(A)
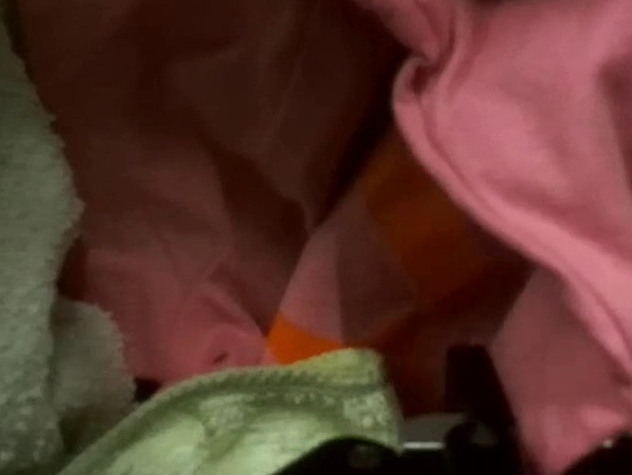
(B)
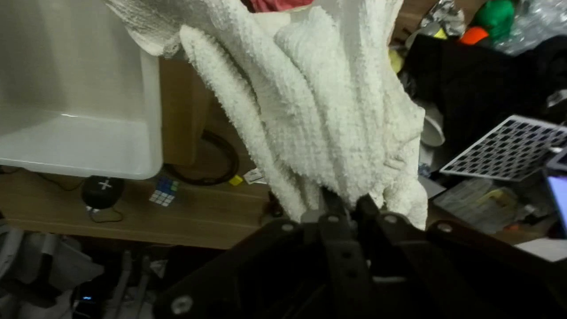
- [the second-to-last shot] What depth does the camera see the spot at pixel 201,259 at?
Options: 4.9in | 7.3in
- 7.3in
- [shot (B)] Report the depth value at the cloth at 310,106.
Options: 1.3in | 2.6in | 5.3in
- 5.3in
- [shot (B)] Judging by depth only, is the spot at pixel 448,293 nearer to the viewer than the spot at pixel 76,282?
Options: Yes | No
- Yes
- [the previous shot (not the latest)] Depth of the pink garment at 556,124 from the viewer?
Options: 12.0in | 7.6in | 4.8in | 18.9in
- 4.8in
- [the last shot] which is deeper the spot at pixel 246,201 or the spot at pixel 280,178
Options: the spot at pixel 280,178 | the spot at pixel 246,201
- the spot at pixel 246,201
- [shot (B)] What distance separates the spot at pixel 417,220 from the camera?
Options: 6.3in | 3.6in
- 6.3in
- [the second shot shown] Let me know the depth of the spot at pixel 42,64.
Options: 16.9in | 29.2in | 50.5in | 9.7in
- 16.9in
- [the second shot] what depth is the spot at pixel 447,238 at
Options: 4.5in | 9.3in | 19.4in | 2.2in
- 4.5in
